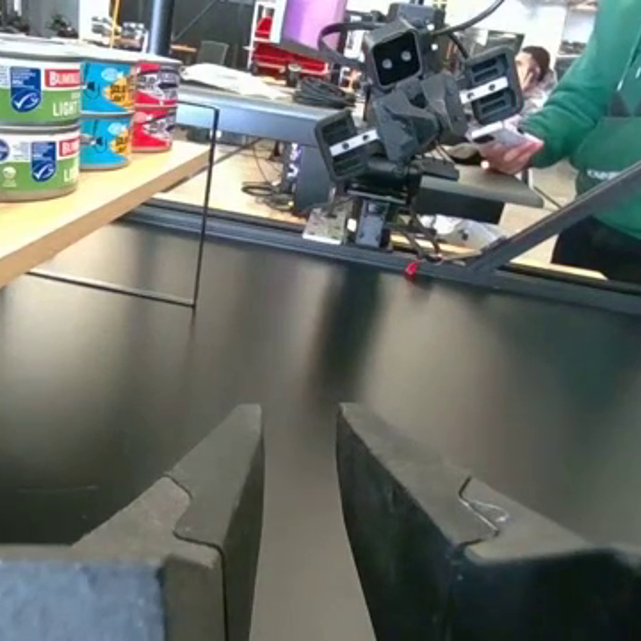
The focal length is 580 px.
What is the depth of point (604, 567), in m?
0.04
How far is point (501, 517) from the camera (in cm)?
6.3
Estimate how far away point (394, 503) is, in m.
0.07
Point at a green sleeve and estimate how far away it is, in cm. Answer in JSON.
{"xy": [574, 116], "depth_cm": 86.8}
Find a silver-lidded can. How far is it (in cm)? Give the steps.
Location: (20, 159)
Opposite edges: (21, 127), (21, 200)
Size in pixels = 200 − 127 = 73 px
True size ≈ 3.3 cm
Depth = focal length × true size / size in pixels = 580 × 3.3 / 73 = 26.2 cm
